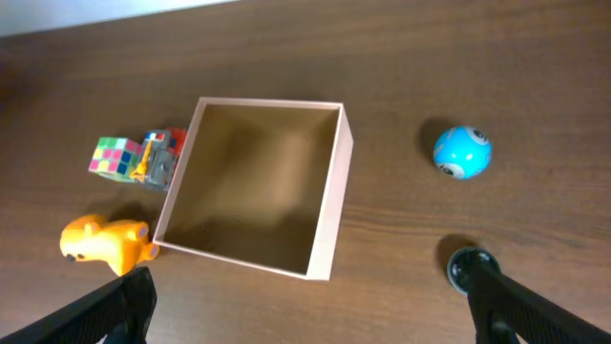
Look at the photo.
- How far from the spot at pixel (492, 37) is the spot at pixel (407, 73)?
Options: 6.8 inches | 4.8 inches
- 4.8 inches
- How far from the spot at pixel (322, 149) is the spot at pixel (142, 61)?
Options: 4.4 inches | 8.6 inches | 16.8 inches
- 16.8 inches
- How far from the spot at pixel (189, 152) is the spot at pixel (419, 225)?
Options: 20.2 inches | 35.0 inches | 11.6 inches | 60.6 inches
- 11.6 inches
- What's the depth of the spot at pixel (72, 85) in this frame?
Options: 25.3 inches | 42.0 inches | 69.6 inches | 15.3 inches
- 25.3 inches
